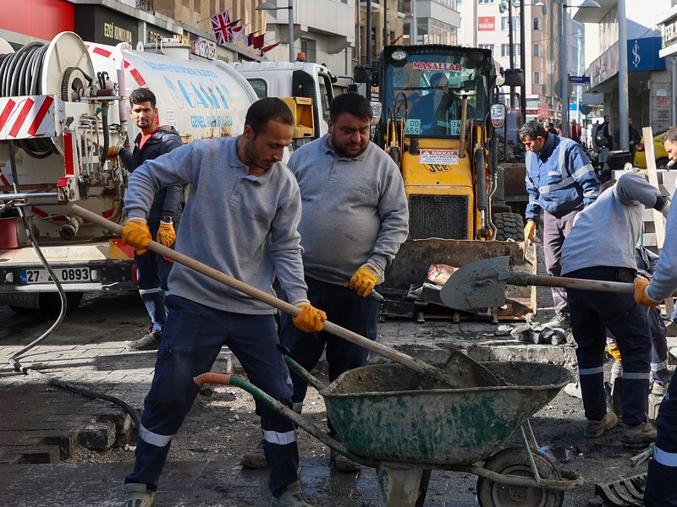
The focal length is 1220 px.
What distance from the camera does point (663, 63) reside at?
131 ft

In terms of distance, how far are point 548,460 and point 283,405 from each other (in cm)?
123

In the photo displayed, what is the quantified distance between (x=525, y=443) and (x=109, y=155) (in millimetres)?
7251

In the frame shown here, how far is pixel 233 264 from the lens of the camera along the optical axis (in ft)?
18.6

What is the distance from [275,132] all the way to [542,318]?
21.3 feet

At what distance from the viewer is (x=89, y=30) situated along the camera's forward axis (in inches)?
1102

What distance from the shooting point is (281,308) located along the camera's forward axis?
5500mm

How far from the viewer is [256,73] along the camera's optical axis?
18060 mm

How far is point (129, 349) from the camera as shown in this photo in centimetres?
1035

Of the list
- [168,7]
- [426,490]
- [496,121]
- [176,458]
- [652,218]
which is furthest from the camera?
[168,7]

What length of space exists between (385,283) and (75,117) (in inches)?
127

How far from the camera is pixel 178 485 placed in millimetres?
6313

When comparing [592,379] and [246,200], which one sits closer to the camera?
[246,200]

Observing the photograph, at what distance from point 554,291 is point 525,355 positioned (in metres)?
2.60

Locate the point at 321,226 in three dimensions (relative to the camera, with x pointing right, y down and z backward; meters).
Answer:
(-0.09, -0.15, -6.42)

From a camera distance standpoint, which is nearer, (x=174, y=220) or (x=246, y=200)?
(x=246, y=200)

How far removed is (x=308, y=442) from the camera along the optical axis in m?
7.31

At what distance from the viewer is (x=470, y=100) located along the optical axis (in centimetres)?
1589

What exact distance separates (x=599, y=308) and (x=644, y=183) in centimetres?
75

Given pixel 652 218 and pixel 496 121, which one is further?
pixel 496 121

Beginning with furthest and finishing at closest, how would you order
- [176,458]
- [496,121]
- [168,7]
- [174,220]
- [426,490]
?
[168,7] → [496,121] → [174,220] → [176,458] → [426,490]

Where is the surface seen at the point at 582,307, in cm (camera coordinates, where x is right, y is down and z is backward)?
(137, 30, -676)

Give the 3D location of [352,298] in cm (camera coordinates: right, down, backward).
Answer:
(8, 24, -646)
